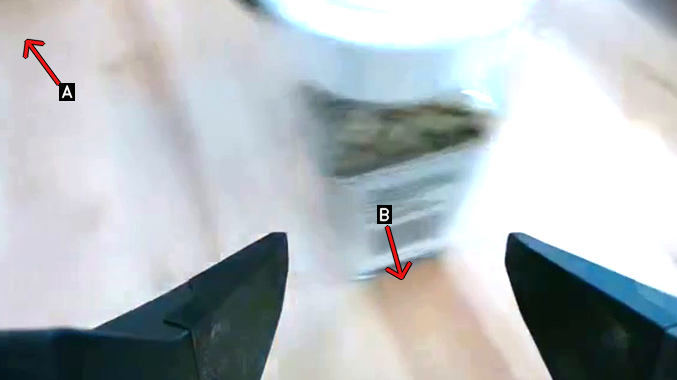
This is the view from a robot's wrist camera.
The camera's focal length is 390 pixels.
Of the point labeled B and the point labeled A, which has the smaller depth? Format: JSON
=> {"value": "point labeled B"}
